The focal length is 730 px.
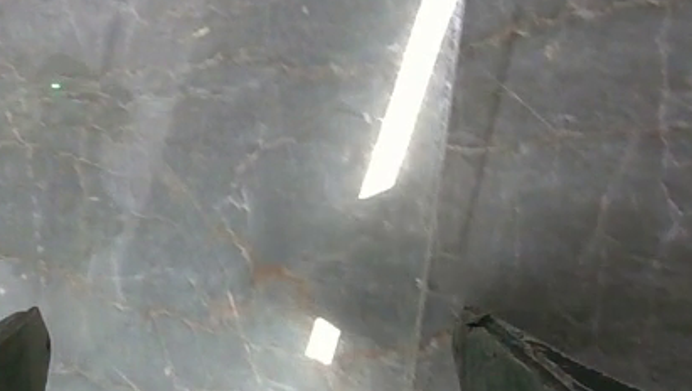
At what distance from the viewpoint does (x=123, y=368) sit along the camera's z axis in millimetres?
201

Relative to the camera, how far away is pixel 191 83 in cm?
18.5

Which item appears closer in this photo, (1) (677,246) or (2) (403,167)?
(1) (677,246)

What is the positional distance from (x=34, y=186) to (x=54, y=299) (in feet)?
0.115

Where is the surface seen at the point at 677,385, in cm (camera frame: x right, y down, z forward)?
(6.1, 3.5, 14.0)

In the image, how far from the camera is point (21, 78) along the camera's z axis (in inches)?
8.38

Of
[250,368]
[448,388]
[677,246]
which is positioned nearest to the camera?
[677,246]

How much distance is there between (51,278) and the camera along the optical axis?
0.696 feet

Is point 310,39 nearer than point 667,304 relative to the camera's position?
No

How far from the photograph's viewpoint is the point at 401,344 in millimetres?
164

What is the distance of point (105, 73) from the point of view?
198 millimetres

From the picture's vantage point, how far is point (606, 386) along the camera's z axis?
104 millimetres

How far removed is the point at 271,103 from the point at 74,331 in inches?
3.76

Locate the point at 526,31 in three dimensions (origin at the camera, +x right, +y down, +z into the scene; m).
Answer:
(0.034, -0.032, 0.149)

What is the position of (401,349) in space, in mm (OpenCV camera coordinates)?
(12, 35, 164)

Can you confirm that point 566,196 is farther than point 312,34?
No

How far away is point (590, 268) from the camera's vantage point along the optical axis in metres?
0.146

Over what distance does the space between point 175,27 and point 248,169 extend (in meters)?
0.042

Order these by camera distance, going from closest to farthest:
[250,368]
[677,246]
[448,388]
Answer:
[677,246], [448,388], [250,368]

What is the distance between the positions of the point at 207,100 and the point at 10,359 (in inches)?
3.41

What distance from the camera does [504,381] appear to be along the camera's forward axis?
0.122 metres

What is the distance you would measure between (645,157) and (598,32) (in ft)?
0.081

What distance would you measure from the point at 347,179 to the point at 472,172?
0.028 m
